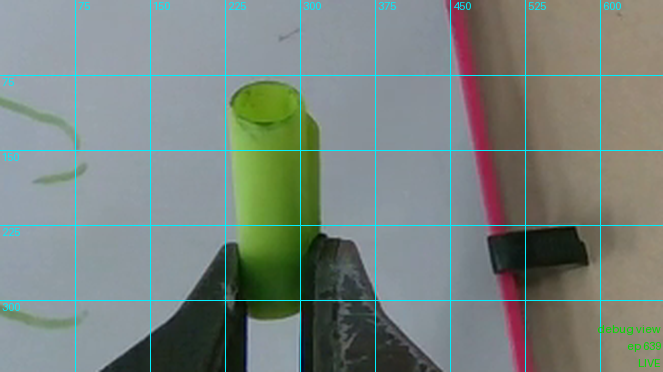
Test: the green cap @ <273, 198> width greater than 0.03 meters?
No
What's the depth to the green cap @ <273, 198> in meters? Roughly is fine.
About 0.13 meters
